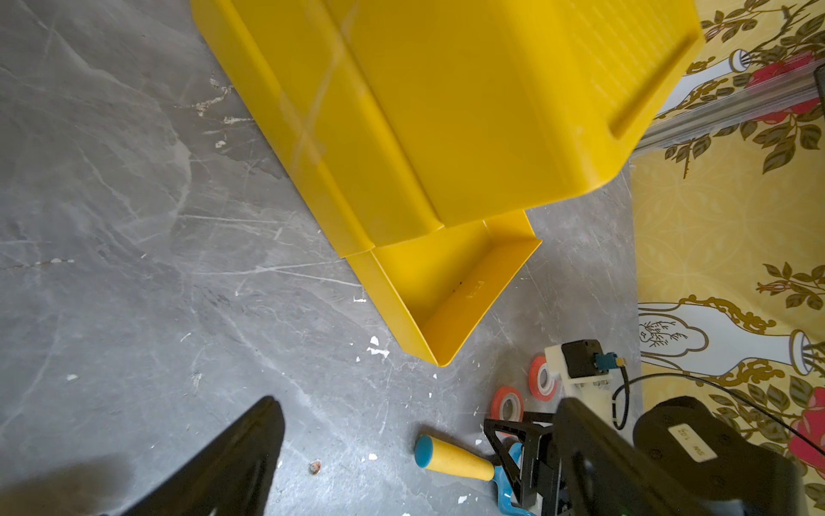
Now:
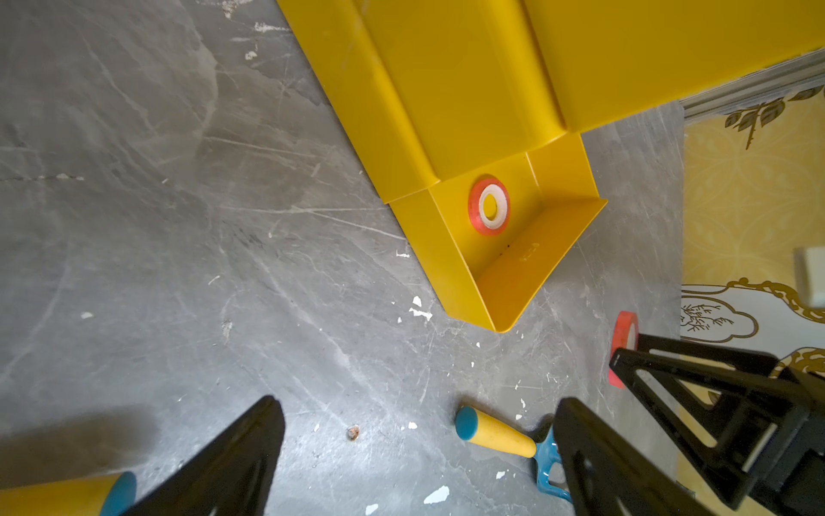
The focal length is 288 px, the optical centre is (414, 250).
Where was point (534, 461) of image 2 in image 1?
[494, 483]
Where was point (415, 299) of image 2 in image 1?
[373, 339]
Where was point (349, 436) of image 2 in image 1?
[311, 471]
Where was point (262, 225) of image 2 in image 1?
[229, 286]
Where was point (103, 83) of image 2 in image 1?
[93, 180]
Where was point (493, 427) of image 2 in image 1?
[448, 454]
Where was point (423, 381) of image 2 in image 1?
[382, 414]
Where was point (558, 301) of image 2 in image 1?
[512, 329]
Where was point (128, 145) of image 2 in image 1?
[113, 229]
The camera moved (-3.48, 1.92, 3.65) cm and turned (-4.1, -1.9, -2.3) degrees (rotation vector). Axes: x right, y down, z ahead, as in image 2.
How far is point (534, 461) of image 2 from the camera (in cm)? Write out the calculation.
Match in image 1: (494, 483)
Lens distortion: small, but non-square pixels can throw off triangulation
Depth ≈ 31.9 cm
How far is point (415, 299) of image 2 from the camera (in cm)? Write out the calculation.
Match in image 1: (373, 339)
Lens distortion: small
Without the rotation = (373, 339) rotated by (4.1, 1.9, 2.3) degrees = (380, 315)
Parallax in x = 380 - 415 = -35 px
Pixels from centre = 380 - 414 = -34 px
Depth = (focal length * move right - pixels from centre * move ahead) / parallax = (288 * (-3.48) - (-34) * 3.65) / (-35) = (-1002.24 - (-124.1)) / (-35) = -878.14 / (-35) = 25.1 cm
